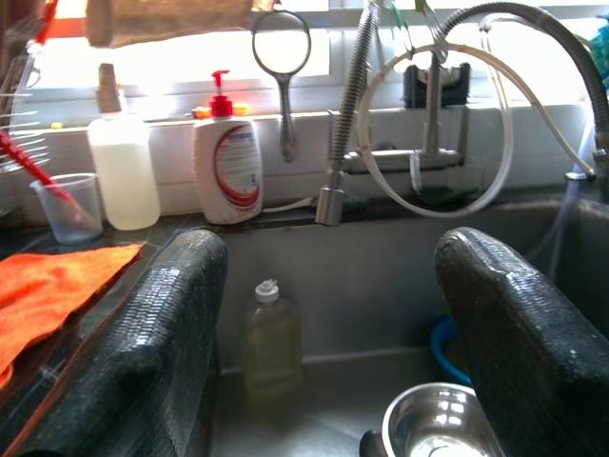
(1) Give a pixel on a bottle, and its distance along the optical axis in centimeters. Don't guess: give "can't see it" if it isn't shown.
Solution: (x=271, y=335), 46.6cm
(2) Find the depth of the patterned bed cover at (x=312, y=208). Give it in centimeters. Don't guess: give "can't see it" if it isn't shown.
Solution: can't see it
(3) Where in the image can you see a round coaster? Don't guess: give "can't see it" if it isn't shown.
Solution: can't see it
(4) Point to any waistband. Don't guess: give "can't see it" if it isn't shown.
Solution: can't see it
